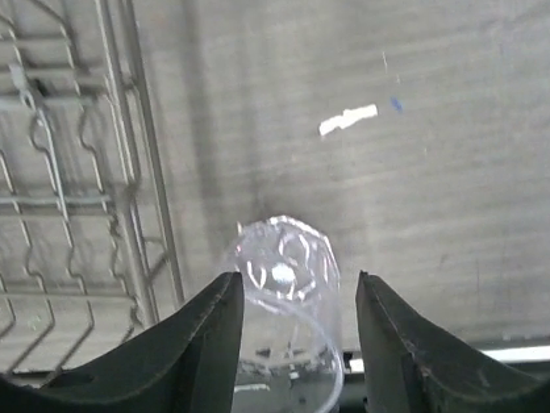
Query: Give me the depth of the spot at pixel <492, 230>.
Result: 27.8 centimetres
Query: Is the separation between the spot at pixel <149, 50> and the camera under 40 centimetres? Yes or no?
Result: Yes
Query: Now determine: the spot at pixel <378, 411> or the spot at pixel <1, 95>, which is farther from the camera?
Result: The spot at pixel <1, 95>
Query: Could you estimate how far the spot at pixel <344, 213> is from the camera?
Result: 29.1 centimetres
